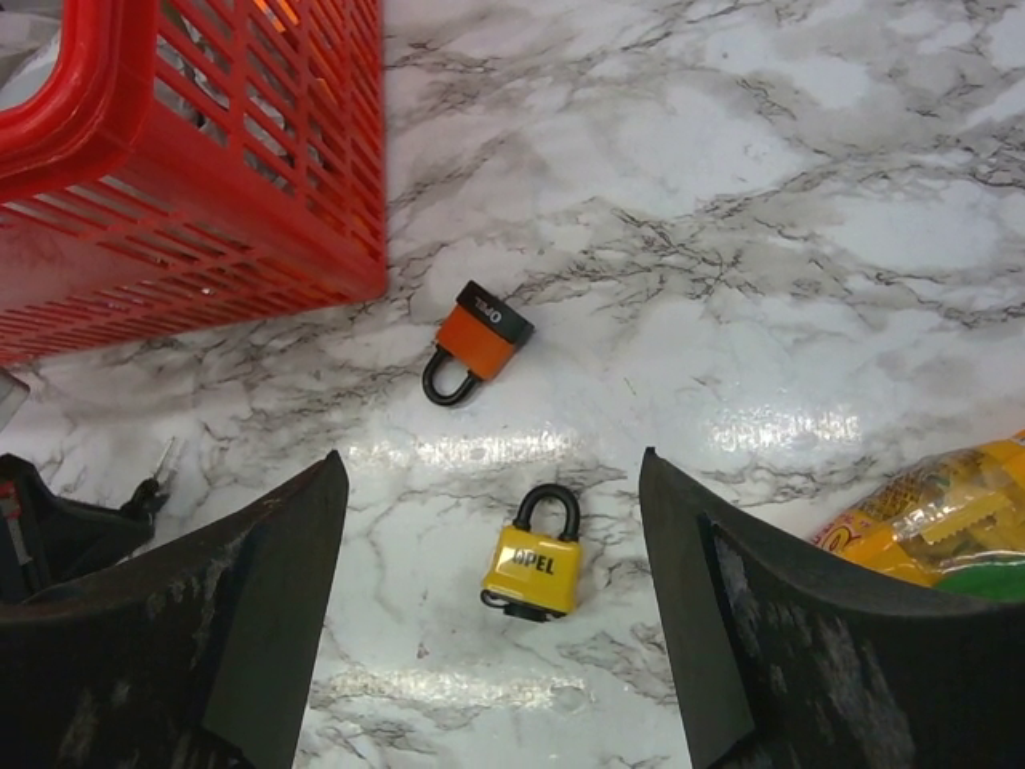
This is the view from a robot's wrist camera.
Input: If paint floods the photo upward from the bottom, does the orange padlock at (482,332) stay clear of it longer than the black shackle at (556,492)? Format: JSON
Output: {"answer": "yes"}
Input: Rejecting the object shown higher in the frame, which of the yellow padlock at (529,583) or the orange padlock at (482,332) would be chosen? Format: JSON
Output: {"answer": "the yellow padlock"}
